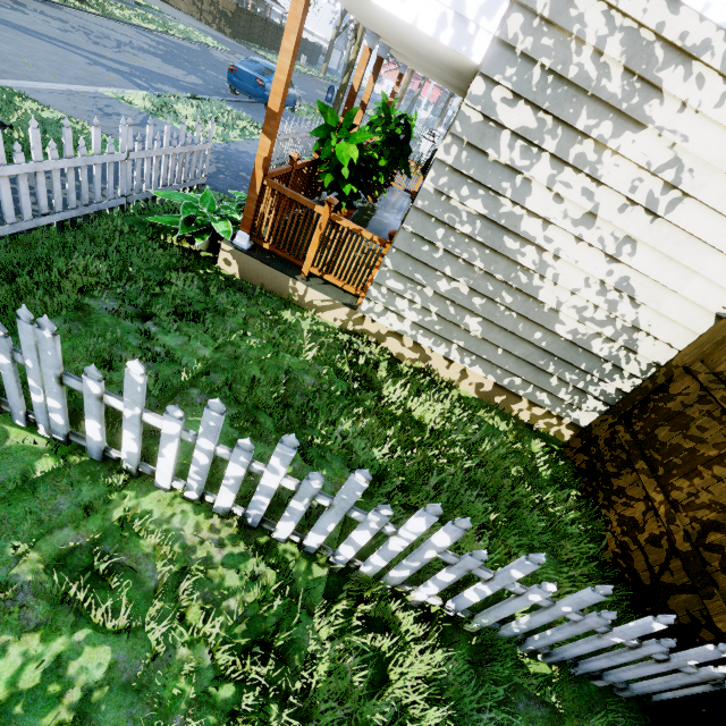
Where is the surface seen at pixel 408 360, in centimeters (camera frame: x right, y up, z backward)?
(65, 4, -515)

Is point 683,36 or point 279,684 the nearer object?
point 279,684

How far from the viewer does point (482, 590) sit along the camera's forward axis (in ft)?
8.13

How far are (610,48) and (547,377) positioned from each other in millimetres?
3362

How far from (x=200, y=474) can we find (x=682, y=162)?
15.9 ft

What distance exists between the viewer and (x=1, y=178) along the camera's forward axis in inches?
134

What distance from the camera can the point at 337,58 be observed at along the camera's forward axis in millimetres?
53781

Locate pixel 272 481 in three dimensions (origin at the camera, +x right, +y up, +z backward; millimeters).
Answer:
(-567, -745, -2281)

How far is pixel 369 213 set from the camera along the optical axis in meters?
8.30

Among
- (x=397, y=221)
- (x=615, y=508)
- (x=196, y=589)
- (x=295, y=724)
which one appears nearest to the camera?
(x=295, y=724)

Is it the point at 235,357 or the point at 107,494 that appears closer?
the point at 107,494

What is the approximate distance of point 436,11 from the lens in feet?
10.3

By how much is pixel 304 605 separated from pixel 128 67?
15277 mm

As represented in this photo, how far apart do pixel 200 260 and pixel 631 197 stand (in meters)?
5.00

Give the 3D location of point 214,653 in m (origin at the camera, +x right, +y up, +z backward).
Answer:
(-0.85, -1.67, -2.08)

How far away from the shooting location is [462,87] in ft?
21.9

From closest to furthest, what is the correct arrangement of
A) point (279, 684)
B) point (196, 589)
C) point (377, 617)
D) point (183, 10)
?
point (279, 684) < point (196, 589) < point (377, 617) < point (183, 10)

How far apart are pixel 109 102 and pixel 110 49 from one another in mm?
5962

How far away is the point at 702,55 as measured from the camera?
9.61ft

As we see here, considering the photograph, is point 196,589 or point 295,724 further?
point 196,589

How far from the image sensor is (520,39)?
3100 mm

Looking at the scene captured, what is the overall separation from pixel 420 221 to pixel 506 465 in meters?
3.04

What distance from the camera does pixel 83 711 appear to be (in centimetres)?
175
